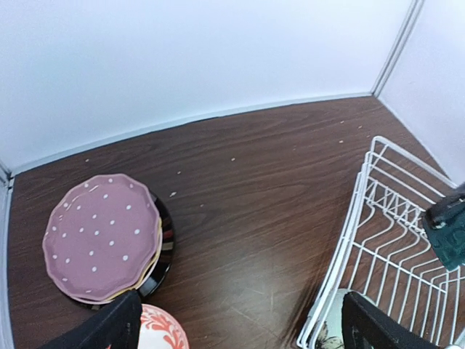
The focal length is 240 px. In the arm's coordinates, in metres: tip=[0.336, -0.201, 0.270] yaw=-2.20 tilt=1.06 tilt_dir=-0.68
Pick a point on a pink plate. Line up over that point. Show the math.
Pink plate: at (100, 241)
Going straight down, the gripper lands at: (223, 329)
Offset right in the image ≈ -0.181 m
Offset up in the image ≈ 0.098 m
Image right, in the arm's axes = (cos(yaw), sin(yaw)) = (cos(-2.20), sin(-2.20)) = (-0.589, -0.808)
Image up, in the arm's axes = (-sin(yaw), cos(yaw)) = (0.808, -0.589)
Move = offset right × image right + offset up × image up = -0.181 × (-0.589, -0.808) + 0.098 × (0.808, -0.589) = (0.186, 0.089) m
Target = tip + move = (0.336, -0.201) + (0.186, 0.089) = (0.522, -0.112) m
Distance to move = √(0.186² + 0.089²) = 0.206 m
Lined up before the move (within 0.02 m)? 0.206 ≥ 0.02, so no
